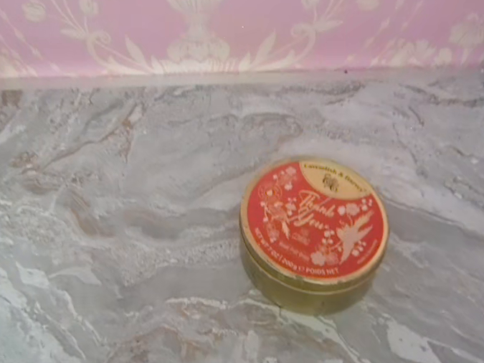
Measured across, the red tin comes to 9.6 centimetres.
